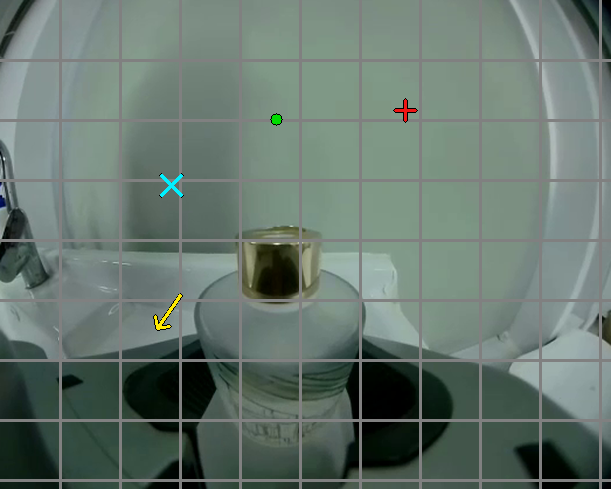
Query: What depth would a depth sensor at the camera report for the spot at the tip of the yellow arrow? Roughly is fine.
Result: 117mm
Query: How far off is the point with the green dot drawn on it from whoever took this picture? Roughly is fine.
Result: 234mm
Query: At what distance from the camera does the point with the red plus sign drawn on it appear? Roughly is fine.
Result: 240mm
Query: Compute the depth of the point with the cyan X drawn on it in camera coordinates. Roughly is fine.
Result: 245mm
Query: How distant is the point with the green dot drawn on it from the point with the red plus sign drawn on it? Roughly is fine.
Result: 215mm
